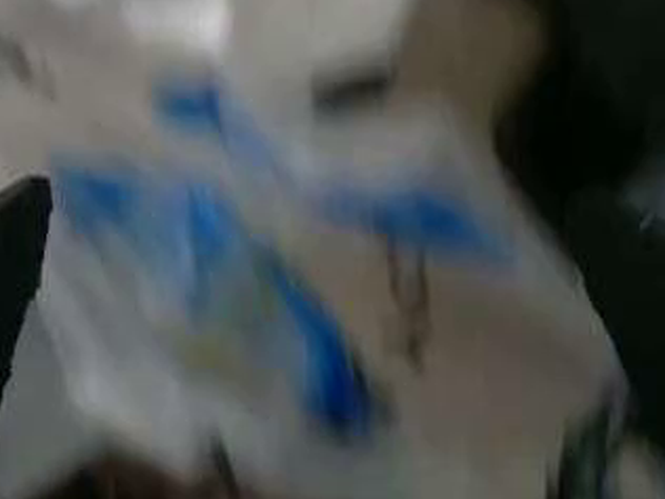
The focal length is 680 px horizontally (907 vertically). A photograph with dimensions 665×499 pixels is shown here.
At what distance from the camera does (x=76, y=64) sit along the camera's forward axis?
0.57m

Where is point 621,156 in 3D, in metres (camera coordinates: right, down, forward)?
(0.336, -0.083, 0.843)

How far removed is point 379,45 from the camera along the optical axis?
0.91m

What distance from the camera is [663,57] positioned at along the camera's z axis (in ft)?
2.55

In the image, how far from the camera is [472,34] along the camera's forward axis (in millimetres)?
1043

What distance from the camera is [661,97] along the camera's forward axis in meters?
0.79

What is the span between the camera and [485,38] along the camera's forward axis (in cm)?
105.2

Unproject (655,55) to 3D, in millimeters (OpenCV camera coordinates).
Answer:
(348, -159, 781)

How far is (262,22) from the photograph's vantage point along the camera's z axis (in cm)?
71.5

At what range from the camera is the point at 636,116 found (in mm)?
816

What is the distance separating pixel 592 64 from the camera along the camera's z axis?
0.82 meters
